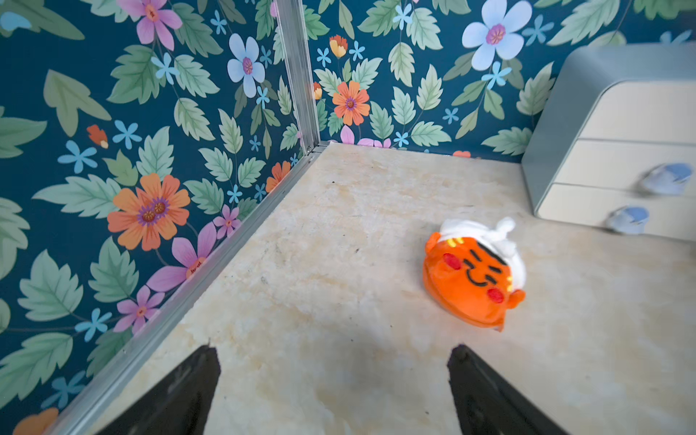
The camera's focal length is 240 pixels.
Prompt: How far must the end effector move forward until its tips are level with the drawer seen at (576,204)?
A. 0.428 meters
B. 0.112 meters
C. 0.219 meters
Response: C.

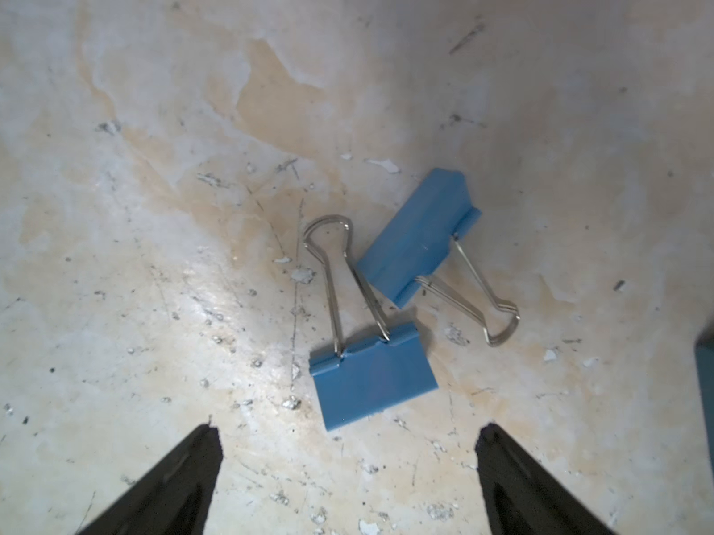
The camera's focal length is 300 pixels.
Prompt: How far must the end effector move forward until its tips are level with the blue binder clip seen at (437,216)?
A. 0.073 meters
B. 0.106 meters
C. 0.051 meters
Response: C.

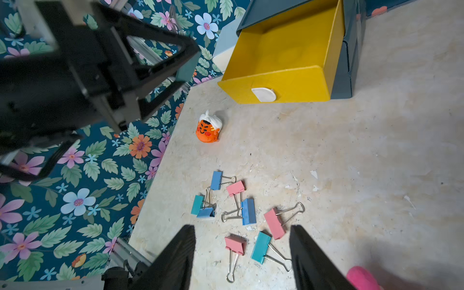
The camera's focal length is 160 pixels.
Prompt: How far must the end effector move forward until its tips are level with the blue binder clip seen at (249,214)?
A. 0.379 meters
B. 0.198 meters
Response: B.

